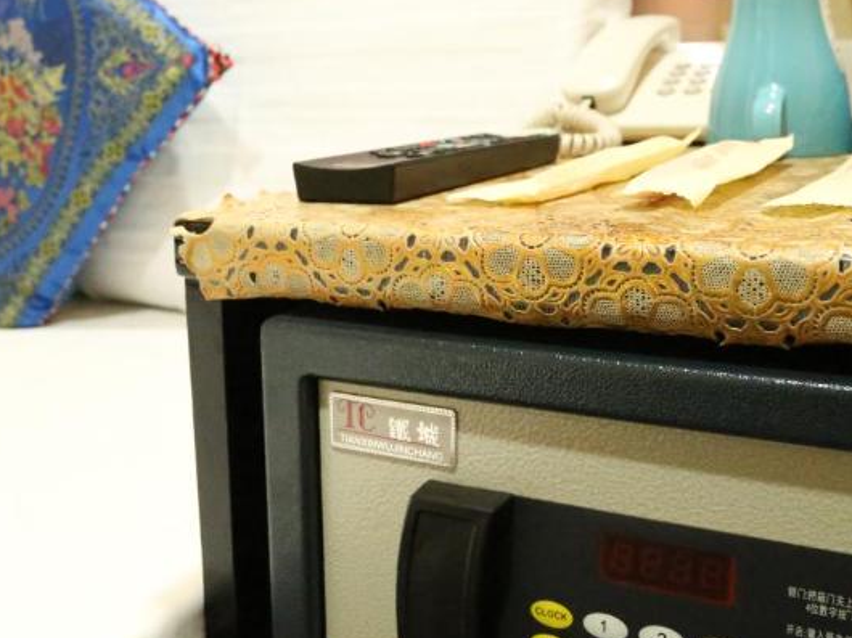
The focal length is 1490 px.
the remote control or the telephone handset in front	the remote control
